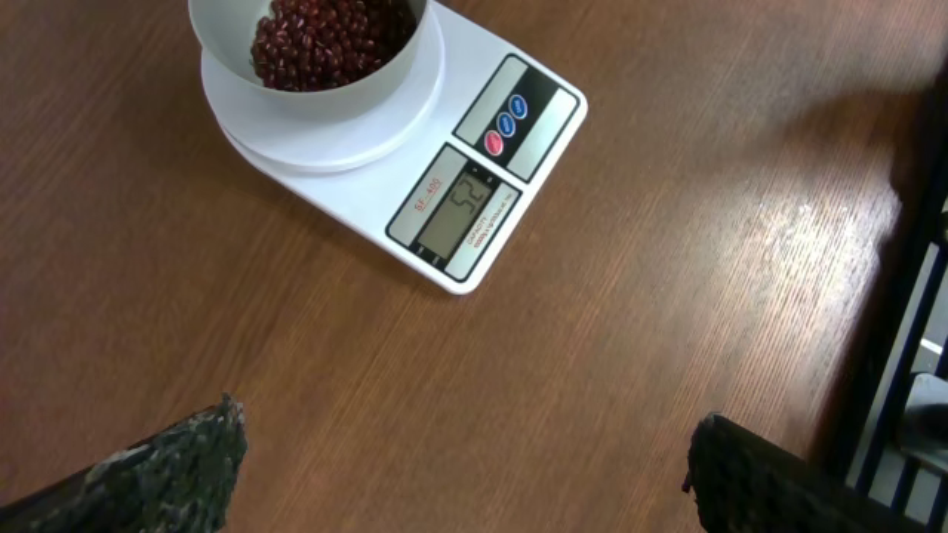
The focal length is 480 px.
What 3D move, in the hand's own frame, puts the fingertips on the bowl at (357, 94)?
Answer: 6.0 cm left, 4.4 cm up and 18.8 cm forward
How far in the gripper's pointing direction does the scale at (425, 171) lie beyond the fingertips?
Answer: 21.2 cm
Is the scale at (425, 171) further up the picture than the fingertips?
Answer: yes
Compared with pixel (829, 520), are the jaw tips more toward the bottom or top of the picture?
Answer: top
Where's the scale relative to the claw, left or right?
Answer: left
